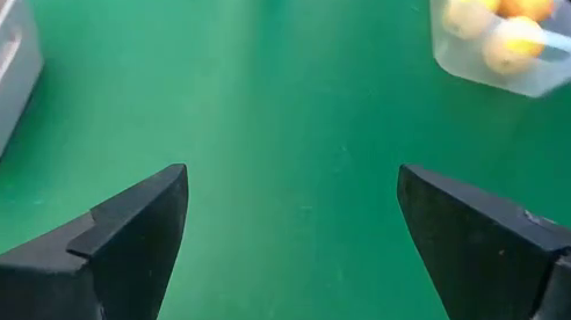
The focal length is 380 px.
**Question:** Ignore everything else; how wide is the yellow lemon @ 515,43 (centimeters)?
**Answer:** 5.7

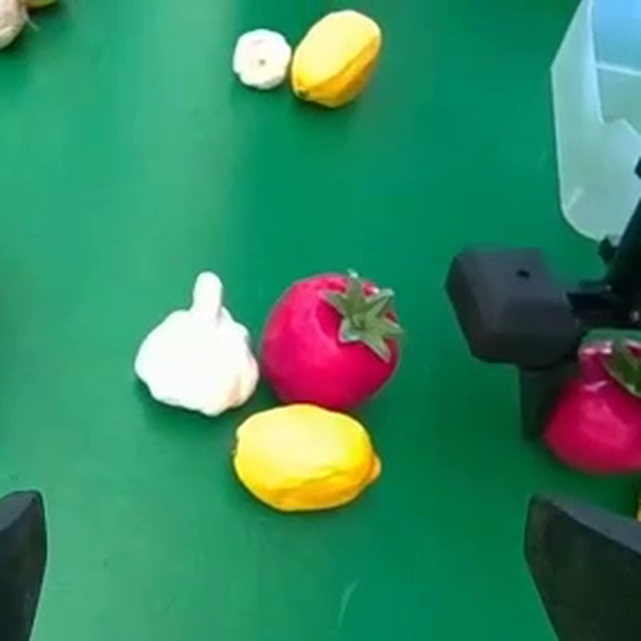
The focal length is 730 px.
**Question:** Ignore everything else; how wide is the lemon @ 305,460 (centimeters)?
**Answer:** 6.7

